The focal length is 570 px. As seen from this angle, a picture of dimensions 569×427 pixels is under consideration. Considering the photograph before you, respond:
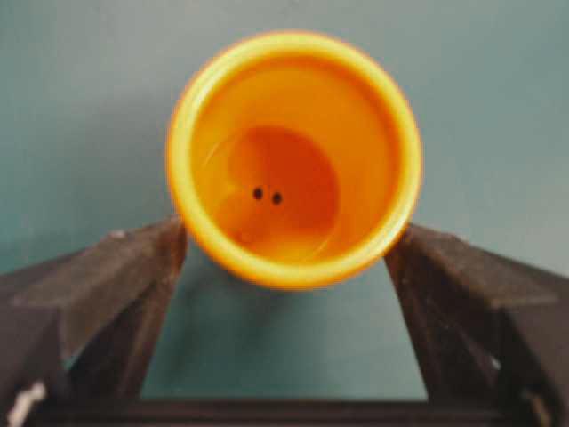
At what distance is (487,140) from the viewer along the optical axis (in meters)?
0.203

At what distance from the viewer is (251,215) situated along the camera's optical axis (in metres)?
0.165

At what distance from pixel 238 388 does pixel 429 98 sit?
0.120 meters

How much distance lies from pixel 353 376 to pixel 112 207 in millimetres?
96

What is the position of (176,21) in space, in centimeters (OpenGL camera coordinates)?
(-3.4, 6.5, -19.4)

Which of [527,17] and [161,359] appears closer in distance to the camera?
[161,359]

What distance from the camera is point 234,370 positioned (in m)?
0.181

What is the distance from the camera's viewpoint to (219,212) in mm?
163

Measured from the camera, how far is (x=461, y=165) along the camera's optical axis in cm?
20.1

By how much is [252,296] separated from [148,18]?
10.1 centimetres

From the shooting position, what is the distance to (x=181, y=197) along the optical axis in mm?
111

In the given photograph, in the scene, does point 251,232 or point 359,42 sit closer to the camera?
point 251,232

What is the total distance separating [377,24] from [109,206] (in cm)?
11.4

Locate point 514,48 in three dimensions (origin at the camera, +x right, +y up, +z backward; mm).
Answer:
(89, 60, -210)

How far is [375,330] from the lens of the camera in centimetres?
18.9

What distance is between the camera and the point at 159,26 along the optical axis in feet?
0.633

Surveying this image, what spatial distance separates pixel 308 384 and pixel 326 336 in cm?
1.6

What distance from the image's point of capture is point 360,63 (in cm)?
12.1

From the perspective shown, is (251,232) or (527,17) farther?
(527,17)

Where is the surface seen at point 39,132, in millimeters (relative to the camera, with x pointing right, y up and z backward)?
(-77, 25, -184)

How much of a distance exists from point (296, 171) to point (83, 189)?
7.2 centimetres
